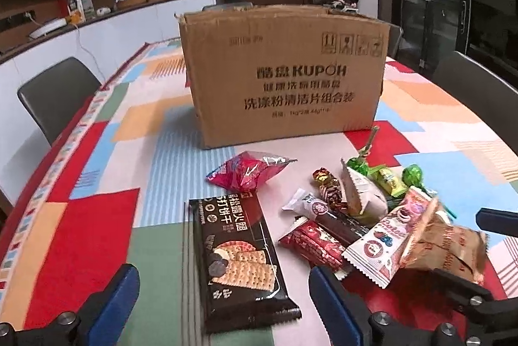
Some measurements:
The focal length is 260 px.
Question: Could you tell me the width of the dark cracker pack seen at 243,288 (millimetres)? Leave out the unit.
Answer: 56

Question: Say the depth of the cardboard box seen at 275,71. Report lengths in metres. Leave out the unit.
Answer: 0.231

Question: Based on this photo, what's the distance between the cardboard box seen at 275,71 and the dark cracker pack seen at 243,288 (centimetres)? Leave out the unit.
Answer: 20.5

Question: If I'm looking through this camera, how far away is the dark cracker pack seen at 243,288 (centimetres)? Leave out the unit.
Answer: 15.8

